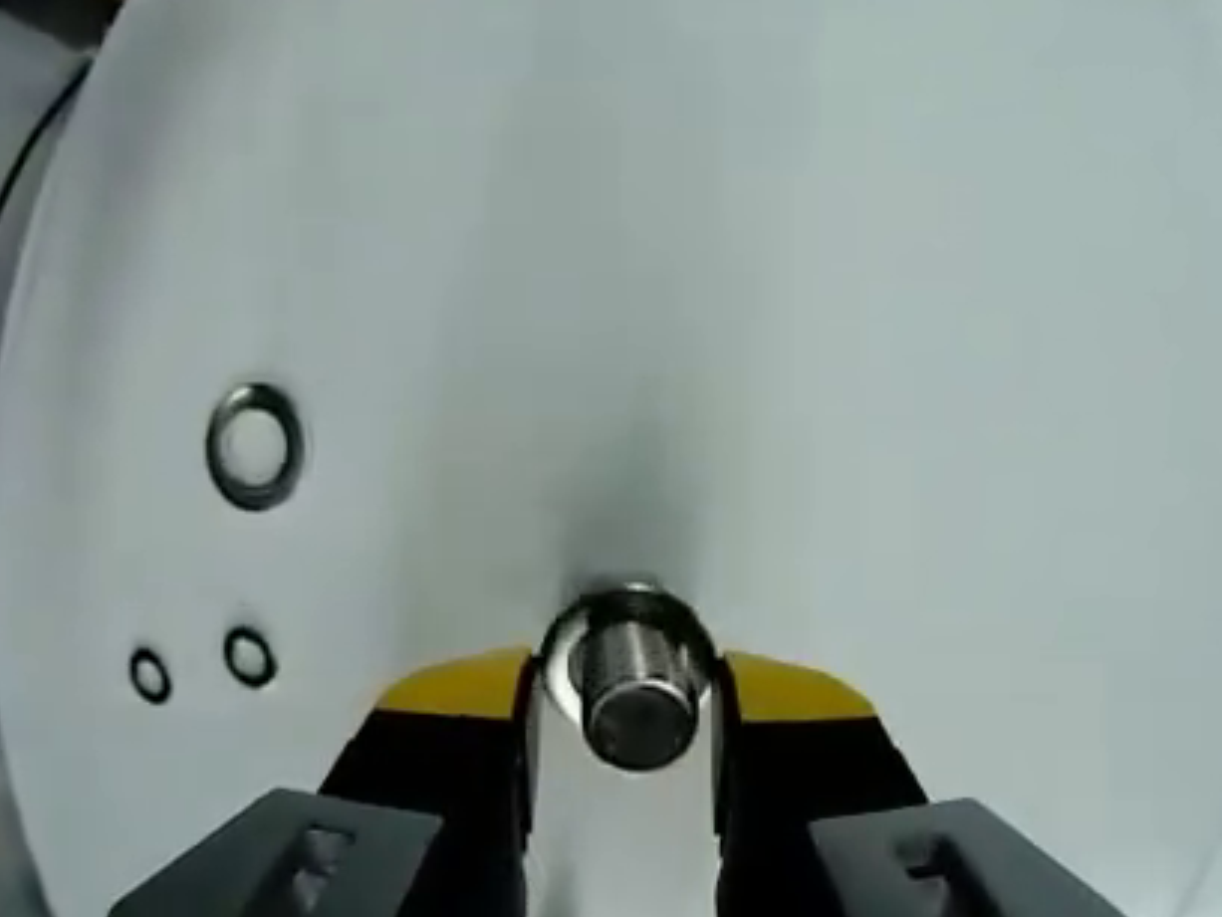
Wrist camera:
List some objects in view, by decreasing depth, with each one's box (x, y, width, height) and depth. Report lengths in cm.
small black ring: [206, 382, 99, 129]; 16.0 cm
silver metal ring: [541, 579, 176, 159]; 12.8 cm

